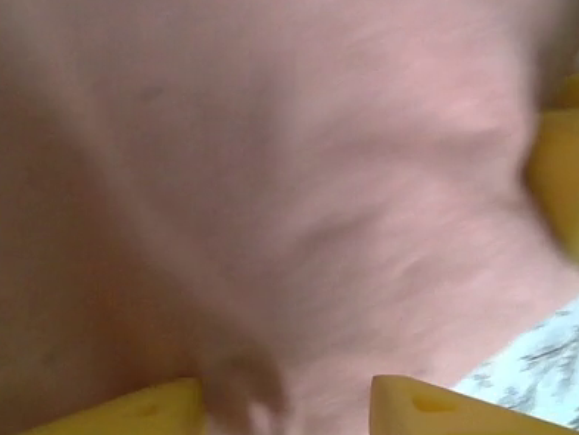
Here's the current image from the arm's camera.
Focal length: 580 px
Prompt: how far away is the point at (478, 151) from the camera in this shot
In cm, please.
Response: 15.7 centimetres

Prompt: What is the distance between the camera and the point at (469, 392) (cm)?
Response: 18.4 centimetres

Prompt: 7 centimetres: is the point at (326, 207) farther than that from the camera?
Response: yes

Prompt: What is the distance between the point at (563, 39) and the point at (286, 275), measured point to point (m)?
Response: 0.121 metres

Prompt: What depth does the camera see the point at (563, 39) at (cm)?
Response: 17.9 centimetres

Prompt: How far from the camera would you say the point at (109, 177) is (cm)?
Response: 10.6 centimetres

